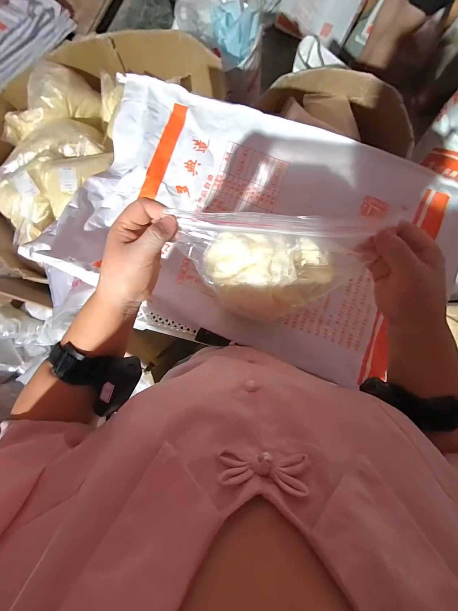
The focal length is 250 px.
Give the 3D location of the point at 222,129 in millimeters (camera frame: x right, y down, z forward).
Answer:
(-13, -349, 488)

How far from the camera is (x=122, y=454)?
17.7cm

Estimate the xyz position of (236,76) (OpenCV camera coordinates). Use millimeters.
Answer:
(27, -876, 941)

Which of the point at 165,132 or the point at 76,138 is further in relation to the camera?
the point at 76,138

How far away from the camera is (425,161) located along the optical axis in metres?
1.00

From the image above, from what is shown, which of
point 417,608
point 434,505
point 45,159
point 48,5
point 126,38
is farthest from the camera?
point 48,5

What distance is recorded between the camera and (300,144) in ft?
1.60

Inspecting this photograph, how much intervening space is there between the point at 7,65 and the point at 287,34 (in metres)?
1.58

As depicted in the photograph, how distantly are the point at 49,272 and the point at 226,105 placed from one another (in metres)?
0.59

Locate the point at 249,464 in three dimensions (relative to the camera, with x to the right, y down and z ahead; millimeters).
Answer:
(14, 113, 174)

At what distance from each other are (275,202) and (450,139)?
937 millimetres

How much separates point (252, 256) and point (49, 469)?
26.4 cm

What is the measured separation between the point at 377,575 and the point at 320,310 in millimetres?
404

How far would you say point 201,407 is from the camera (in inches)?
8.19

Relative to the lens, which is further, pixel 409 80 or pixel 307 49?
pixel 409 80

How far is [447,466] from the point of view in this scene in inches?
7.56

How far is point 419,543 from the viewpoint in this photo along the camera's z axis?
5.49 inches

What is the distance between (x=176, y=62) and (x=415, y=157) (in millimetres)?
1013

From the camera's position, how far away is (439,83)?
142.5 cm

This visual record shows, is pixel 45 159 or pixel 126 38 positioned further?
pixel 126 38

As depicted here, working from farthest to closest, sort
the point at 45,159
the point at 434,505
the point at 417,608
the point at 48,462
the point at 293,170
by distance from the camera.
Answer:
the point at 45,159 > the point at 293,170 > the point at 48,462 > the point at 434,505 > the point at 417,608

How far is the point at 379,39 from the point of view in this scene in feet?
3.89

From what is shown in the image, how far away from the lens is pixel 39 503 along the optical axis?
0.17 meters
